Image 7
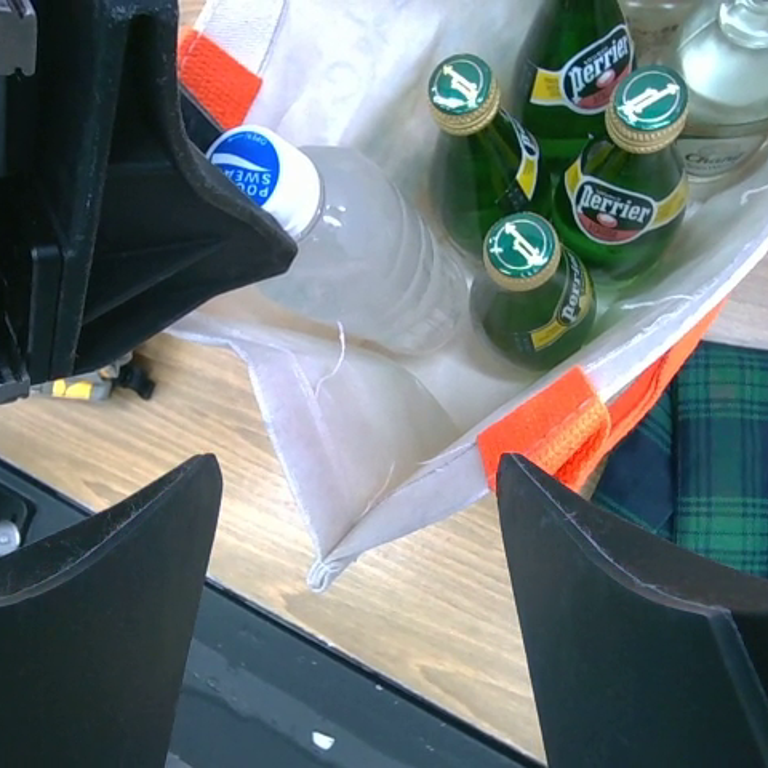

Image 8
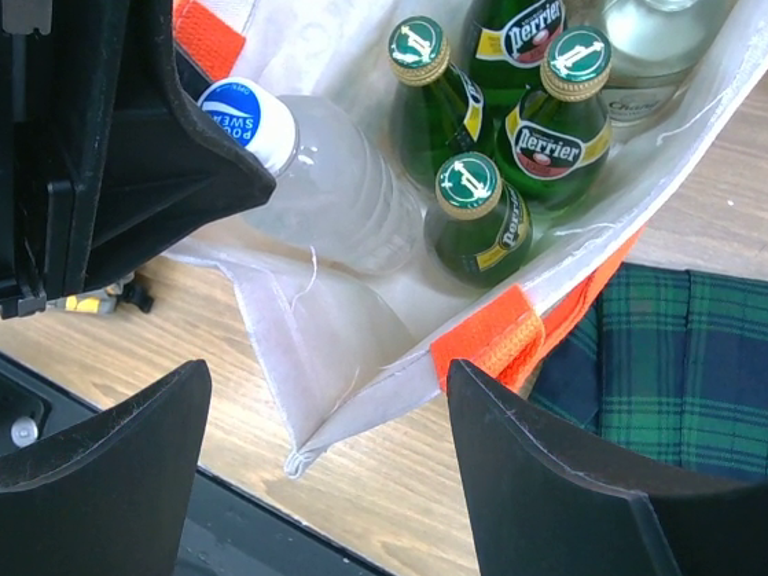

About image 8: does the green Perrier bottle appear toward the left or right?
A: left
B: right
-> B: right
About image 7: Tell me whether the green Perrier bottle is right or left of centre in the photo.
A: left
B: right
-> B: right
